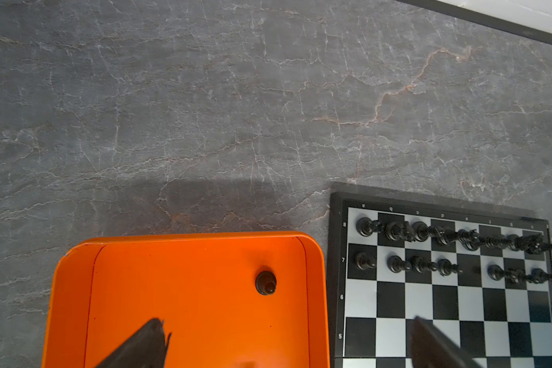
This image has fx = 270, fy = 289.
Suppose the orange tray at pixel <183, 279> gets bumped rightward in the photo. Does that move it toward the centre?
Yes
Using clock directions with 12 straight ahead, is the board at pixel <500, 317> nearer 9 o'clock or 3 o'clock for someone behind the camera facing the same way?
3 o'clock
